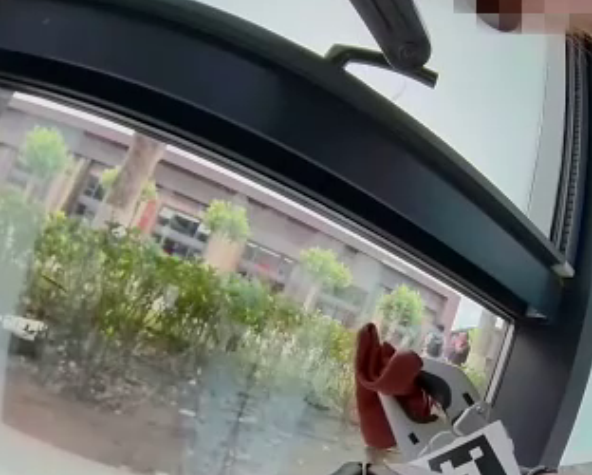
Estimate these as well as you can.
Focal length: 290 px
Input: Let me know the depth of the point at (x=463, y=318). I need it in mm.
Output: about 386 millimetres
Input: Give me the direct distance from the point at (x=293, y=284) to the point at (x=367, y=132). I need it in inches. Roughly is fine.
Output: about 7 inches
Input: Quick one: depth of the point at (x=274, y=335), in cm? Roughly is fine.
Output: about 35 centimetres
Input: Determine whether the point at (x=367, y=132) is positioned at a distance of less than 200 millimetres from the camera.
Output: no
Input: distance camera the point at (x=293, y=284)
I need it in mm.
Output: about 352 millimetres
